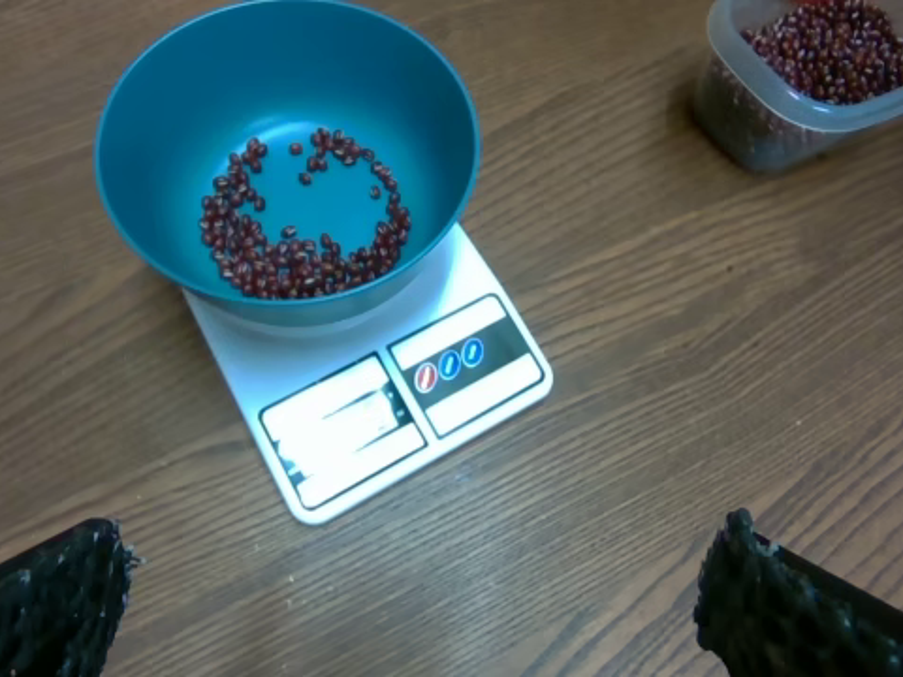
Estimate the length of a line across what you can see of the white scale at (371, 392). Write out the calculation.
Real size ~ 15.0 cm
Edges: (243, 412), (500, 287)
Size in pixels = sqrt((500 - 243)**2 + (412 - 287)**2) = 286 px
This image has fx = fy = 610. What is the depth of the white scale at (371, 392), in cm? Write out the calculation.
Distance from the camera = focal length * real size / size in pixels = 610 * 15.0 / 286 = 32.0 cm
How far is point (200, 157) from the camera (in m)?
0.33
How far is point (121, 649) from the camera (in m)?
0.28
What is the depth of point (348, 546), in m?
0.30
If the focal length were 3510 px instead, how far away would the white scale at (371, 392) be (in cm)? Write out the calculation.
Distance from the camera = focal length * real size / size in pixels = 3510 * 15.0 / 286 = 184.1 cm
